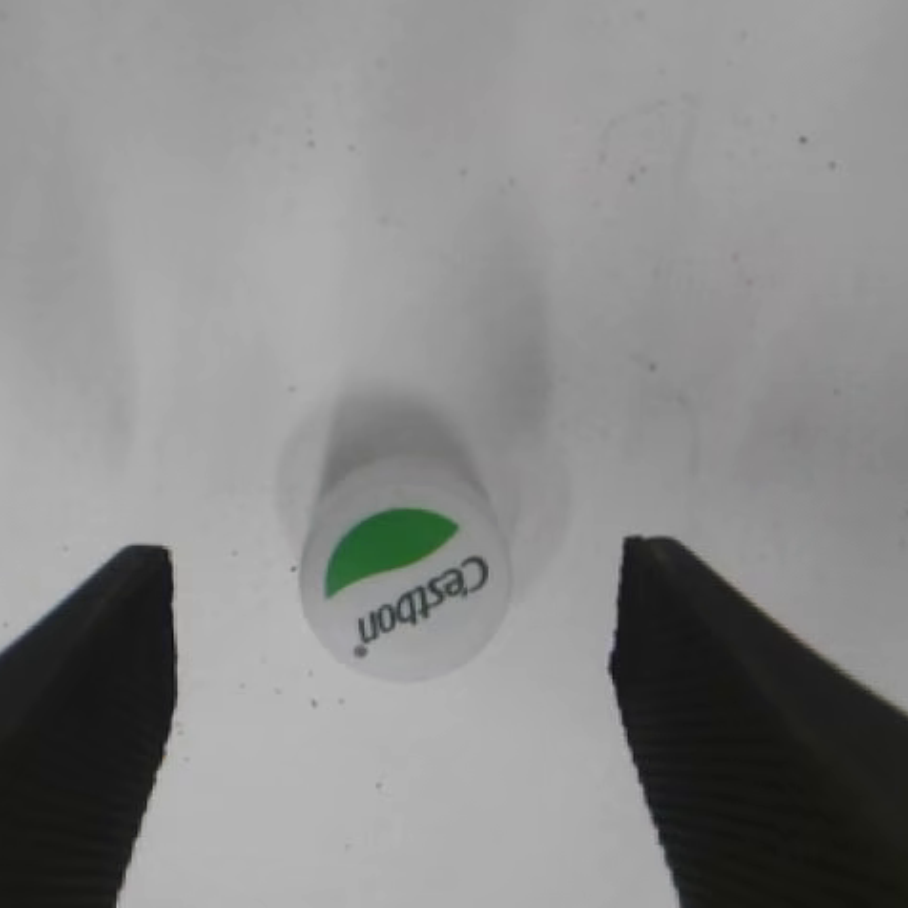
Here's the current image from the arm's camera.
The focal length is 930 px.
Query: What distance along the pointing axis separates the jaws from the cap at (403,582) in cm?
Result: 0.9
